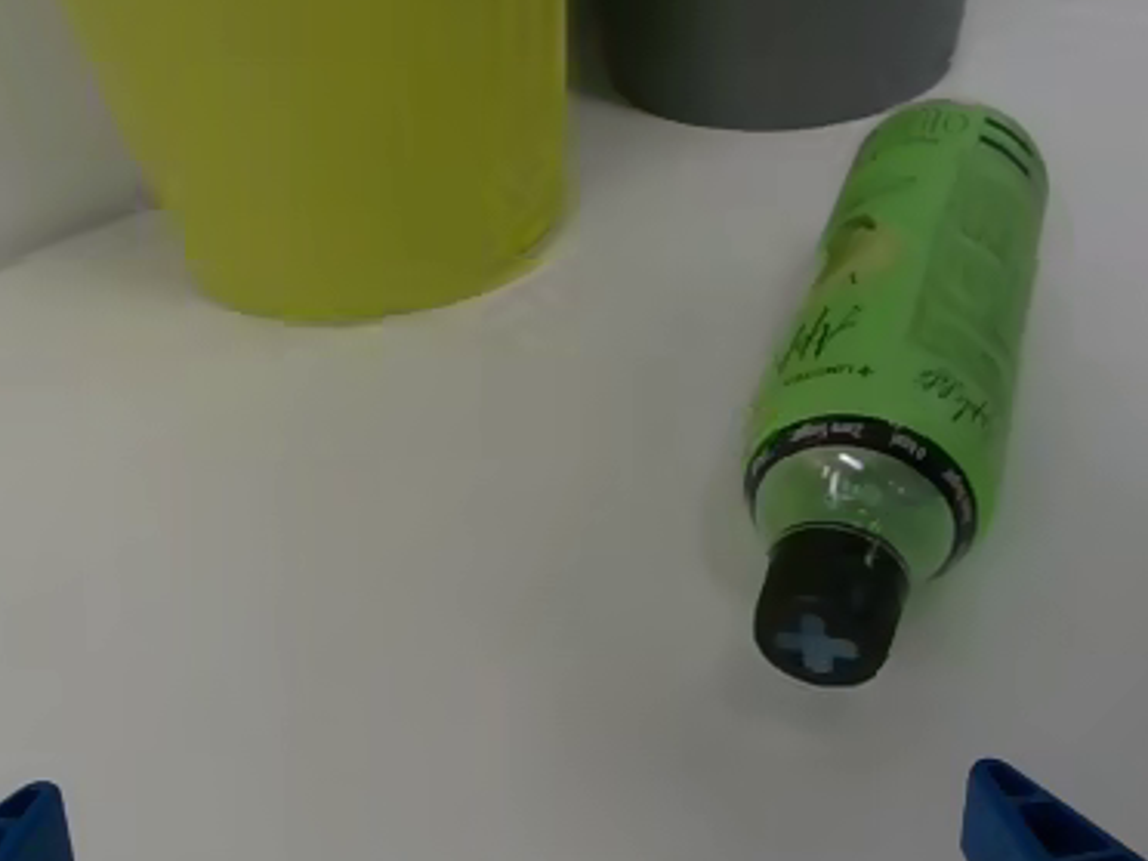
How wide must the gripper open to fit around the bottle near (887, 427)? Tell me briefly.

About 0.057 metres.

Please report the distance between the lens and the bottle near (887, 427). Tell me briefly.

Around 0.273 metres.

